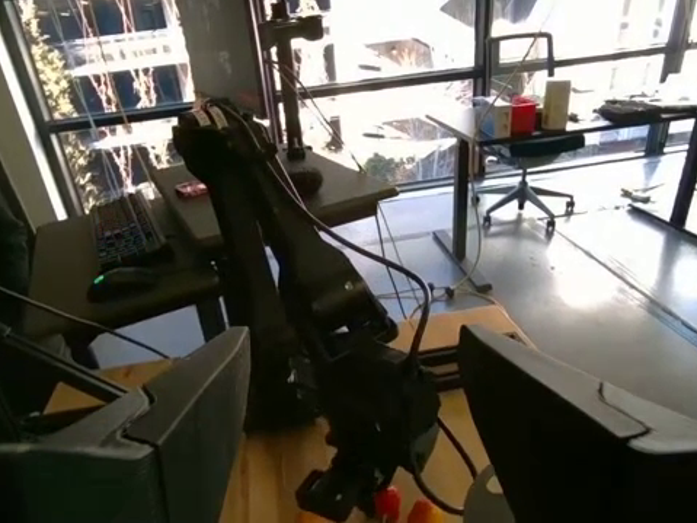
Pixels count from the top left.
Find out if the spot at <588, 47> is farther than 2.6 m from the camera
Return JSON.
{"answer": true}

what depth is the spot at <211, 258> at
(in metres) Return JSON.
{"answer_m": 0.89}

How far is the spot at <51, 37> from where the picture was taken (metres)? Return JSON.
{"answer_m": 2.98}

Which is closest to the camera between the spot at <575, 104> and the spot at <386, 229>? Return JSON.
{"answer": "spot at <575, 104>"}

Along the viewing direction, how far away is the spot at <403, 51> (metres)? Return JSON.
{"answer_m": 3.40}

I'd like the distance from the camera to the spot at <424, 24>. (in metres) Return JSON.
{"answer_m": 3.35}

